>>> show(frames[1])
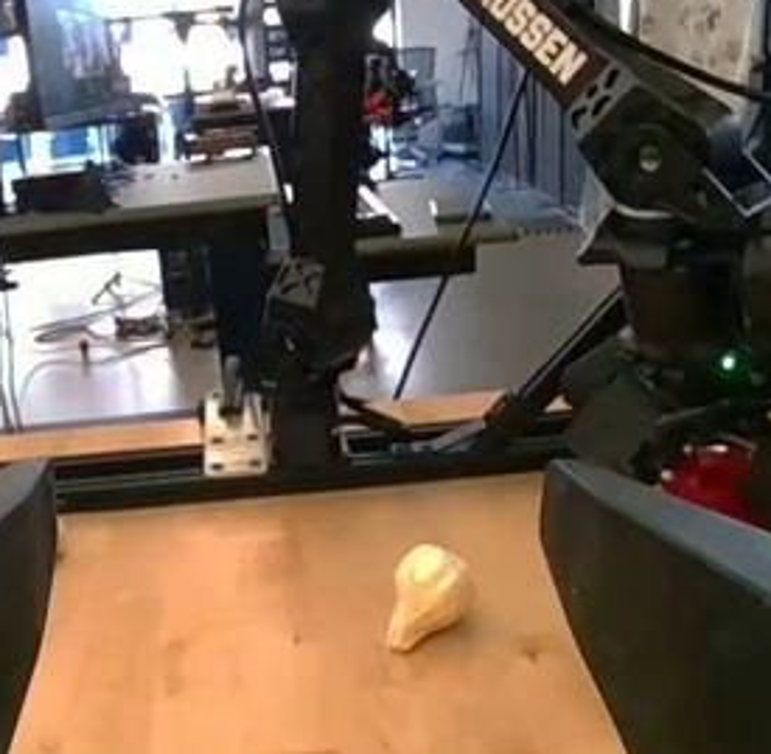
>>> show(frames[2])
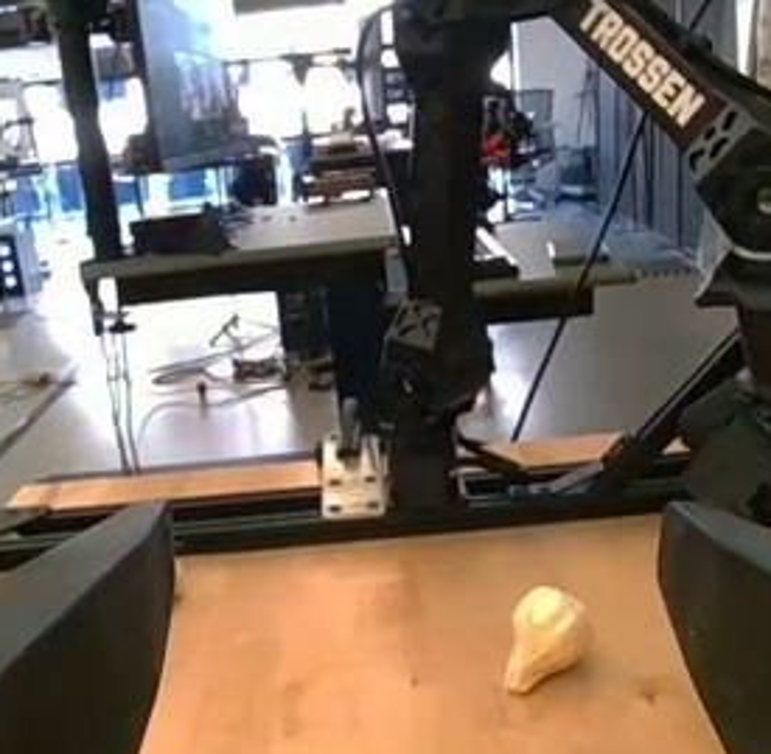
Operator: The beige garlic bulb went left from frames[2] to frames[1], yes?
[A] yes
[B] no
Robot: A
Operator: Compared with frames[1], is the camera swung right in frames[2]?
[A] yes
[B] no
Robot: B
